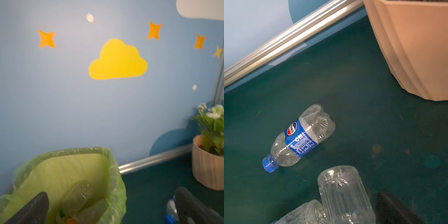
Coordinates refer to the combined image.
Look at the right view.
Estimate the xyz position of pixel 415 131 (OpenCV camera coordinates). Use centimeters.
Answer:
(11.3, 2.7, 28.8)

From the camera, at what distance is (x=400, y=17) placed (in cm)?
16.1

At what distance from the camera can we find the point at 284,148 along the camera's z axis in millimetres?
279

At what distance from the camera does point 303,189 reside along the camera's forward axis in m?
0.296

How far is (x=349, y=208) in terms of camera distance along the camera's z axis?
0.707 ft

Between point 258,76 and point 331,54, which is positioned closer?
point 331,54

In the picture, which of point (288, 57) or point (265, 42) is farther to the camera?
point (288, 57)

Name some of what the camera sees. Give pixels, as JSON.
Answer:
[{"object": "plain clear bottle", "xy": [347, 212]}]

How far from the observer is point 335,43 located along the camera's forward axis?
16.44 inches

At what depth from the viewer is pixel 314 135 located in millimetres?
285

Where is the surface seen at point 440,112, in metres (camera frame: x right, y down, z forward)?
(0.146, 0.000, 0.290)

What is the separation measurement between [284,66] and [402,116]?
320 millimetres

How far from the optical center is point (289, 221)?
0.227 metres

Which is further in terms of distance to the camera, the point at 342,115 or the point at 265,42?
the point at 265,42

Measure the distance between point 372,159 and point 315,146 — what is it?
10.3 centimetres

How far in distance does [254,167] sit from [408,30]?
14.24 inches

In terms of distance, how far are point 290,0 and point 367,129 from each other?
30.1 centimetres

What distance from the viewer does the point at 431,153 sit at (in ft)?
0.889
